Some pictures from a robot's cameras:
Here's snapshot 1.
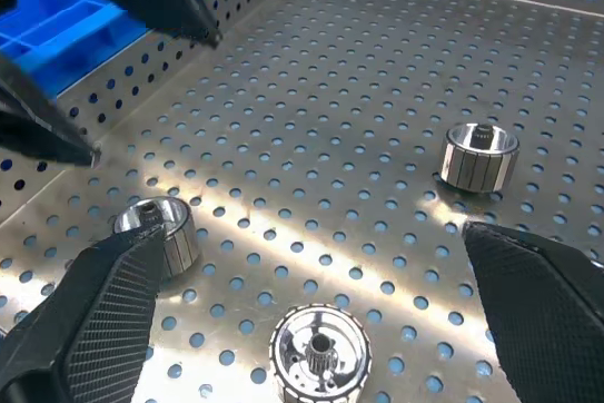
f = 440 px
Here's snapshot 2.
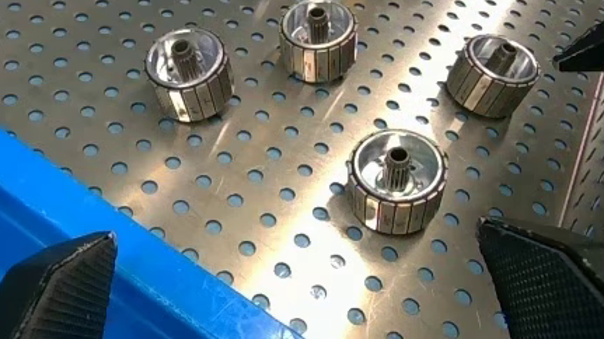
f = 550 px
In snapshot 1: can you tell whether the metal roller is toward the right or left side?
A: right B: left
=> A: right
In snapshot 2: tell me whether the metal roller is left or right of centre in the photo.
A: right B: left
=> A: right
